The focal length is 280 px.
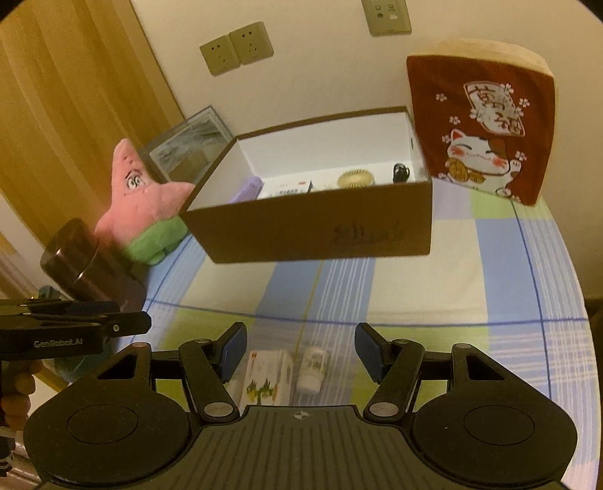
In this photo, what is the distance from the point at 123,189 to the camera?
45.5cm

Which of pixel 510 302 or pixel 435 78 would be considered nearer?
pixel 510 302

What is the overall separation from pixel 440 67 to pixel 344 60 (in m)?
0.262

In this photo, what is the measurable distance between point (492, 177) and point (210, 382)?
0.474m

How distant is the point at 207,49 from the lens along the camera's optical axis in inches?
19.82

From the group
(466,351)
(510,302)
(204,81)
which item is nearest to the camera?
(466,351)

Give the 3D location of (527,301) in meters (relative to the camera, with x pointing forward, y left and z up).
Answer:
(0.261, -0.279, -0.050)

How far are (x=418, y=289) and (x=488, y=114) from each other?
0.278 metres

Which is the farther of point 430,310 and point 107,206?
point 107,206

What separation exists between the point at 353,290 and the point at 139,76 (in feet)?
2.245

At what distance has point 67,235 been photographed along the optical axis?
12.92 inches

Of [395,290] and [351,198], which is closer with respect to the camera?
[351,198]

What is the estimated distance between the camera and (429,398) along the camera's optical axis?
222mm

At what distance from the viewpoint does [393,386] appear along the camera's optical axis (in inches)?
2.63

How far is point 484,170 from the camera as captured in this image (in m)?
0.365

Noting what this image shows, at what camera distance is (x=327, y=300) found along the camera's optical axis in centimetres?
35.9

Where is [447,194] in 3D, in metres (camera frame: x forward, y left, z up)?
(0.416, -0.244, 0.110)

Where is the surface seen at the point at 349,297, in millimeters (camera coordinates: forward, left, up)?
(352, -62, -47)

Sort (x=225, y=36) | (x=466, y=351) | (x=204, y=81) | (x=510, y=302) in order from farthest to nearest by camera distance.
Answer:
1. (x=204, y=81)
2. (x=225, y=36)
3. (x=510, y=302)
4. (x=466, y=351)

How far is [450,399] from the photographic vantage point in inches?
2.21

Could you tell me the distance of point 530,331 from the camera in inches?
9.34

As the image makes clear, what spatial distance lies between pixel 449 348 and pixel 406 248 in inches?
5.61

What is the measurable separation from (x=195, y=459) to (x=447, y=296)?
333 mm
